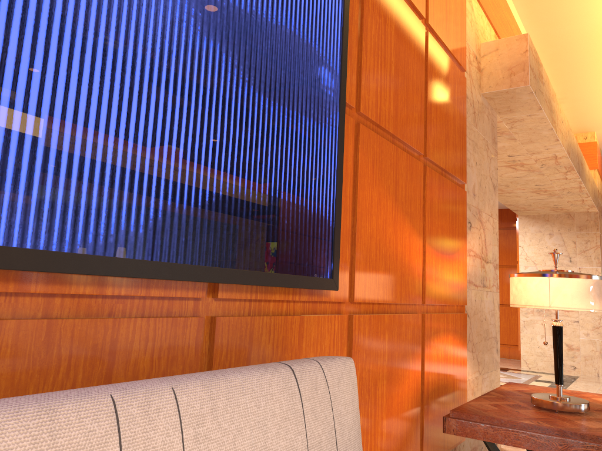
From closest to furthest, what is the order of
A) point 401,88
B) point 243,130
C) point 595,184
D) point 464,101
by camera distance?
point 243,130, point 401,88, point 464,101, point 595,184

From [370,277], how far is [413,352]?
0.61 meters

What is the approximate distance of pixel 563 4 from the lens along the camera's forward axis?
17.6 feet

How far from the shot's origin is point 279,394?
121cm

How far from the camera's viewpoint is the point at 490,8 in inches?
174

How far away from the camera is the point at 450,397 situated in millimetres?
2994

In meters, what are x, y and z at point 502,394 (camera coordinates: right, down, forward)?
(1.15, 1.08, 2.96)

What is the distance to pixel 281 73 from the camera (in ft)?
5.41

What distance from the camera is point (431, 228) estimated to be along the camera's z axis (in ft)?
9.45

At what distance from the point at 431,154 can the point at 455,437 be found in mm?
1656

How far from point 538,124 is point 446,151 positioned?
6.77 ft

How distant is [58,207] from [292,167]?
815 millimetres

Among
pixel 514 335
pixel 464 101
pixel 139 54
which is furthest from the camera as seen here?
pixel 514 335

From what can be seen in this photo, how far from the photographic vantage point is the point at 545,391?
10.2 ft

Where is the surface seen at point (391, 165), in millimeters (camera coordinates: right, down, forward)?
(430, -187, 2466)

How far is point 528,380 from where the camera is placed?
7.77 m

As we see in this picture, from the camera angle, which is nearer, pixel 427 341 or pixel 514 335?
pixel 427 341

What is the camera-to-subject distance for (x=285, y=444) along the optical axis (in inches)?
45.9

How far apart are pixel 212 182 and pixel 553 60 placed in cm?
650

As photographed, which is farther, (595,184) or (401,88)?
(595,184)

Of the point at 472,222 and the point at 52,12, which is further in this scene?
the point at 472,222

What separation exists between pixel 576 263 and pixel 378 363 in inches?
318

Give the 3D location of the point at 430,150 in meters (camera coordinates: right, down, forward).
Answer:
(0.72, -0.31, 2.92)
